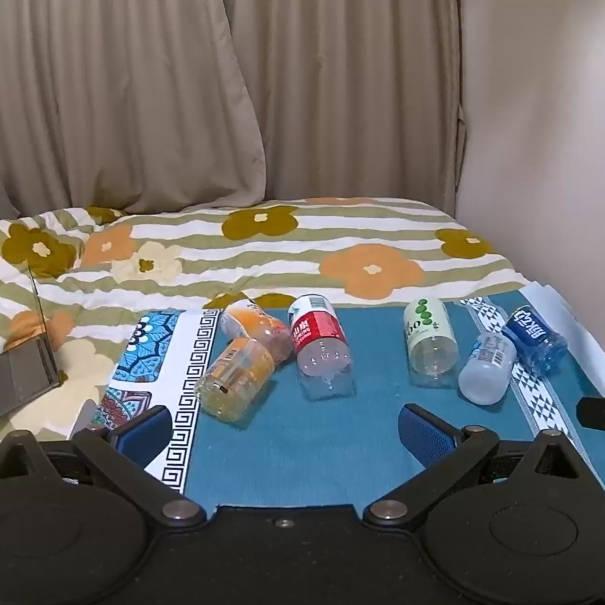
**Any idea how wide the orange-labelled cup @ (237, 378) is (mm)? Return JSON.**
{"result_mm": 57}

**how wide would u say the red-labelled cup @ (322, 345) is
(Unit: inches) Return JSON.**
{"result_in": 2.3}

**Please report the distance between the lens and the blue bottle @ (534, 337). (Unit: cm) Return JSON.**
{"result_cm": 37.8}

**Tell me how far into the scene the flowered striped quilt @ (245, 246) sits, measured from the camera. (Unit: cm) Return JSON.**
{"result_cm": 108.5}

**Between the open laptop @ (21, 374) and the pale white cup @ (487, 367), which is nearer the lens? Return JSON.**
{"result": "pale white cup"}

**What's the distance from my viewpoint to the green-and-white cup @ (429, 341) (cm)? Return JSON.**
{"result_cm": 38.2}

